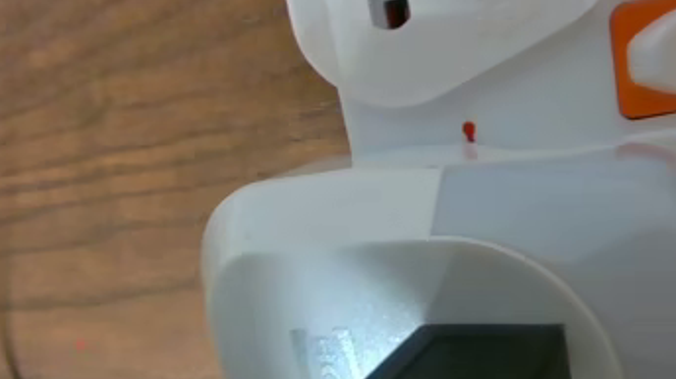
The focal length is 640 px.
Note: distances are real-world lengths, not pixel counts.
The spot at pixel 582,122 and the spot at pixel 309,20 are 4.3 centimetres apart.
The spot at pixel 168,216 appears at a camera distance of 16.5 centimetres.
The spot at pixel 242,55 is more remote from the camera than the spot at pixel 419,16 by 5.1 centimetres.
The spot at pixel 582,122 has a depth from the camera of 8.7 centimetres.
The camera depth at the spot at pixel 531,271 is 6.3 centimetres.
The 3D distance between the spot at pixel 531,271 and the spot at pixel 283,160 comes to 8.9 centimetres.
